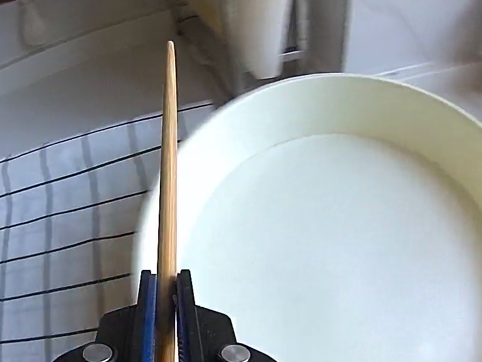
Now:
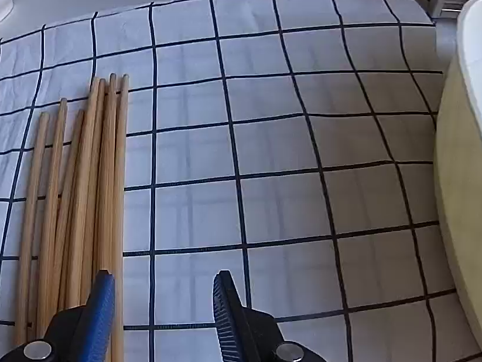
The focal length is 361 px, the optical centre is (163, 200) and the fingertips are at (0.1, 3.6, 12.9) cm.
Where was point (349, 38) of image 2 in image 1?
[143, 163]
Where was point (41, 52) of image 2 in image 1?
out of view
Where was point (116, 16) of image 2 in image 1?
out of view
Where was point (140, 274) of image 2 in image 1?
out of view
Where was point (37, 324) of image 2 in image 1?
out of view
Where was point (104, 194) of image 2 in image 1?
out of view
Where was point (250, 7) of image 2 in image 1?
[69, 152]
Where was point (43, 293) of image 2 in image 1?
out of view
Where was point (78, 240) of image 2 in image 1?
out of view
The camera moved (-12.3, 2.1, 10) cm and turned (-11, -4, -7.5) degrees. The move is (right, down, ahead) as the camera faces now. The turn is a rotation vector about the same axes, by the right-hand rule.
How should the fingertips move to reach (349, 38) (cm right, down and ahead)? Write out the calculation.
Match in image 1: (143, 163)
Lens distortion: too large to triangulate
Depth by eye ~ 21.7 cm
Right of the camera ~ 13.6 cm
Down from the camera ~ -11.8 cm
Offset = (right, down, depth) - fingertips = (13.6, -11.8, 21.7) - (0.1, 3.6, 12.9) = (13.5, -15.4, 8.8) cm
Between the fingers? no
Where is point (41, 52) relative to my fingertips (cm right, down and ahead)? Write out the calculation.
Match in image 1: out of view, so can't triangulate
Depth by eye ~ 27.1 cm
Right of the camera ~ -10.2 cm
Down from the camera ~ -12.4 cm
Offset = (right, down, depth) - fingertips = (-10.2, -12.4, 27.1) - (0.1, 3.6, 12.9) = (-10.3, -16.0, 14.2) cm
Between the fingers? no
